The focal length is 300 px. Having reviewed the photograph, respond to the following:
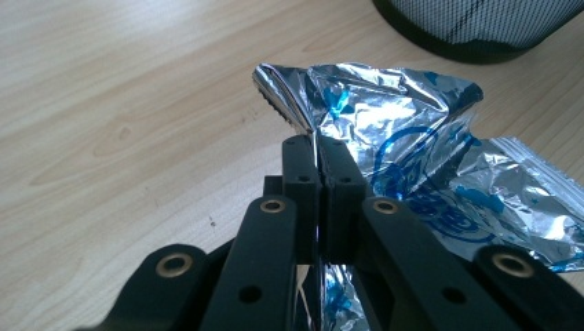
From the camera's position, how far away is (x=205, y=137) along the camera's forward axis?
8.58 inches

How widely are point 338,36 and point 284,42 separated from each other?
0.164ft

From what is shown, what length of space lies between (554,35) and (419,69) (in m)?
0.167

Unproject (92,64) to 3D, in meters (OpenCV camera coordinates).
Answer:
(-0.155, -0.079, 0.231)

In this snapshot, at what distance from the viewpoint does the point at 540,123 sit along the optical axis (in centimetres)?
25.9

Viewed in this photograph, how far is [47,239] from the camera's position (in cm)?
18.1

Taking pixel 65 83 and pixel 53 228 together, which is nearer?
pixel 53 228

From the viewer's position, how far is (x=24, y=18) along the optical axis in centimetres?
23.9

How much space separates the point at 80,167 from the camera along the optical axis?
0.199 meters

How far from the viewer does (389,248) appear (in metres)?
0.061

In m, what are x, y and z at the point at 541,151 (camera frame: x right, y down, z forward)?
(0.209, -0.012, 0.248)

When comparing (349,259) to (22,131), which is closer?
(349,259)

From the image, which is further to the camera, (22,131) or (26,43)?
(26,43)

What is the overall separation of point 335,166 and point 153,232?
147mm

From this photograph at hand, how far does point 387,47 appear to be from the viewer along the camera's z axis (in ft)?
0.892

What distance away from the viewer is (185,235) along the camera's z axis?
7.51 inches

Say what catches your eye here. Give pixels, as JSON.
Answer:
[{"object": "wrapper", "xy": [413, 151]}]

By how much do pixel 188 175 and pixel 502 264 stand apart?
7.28 inches
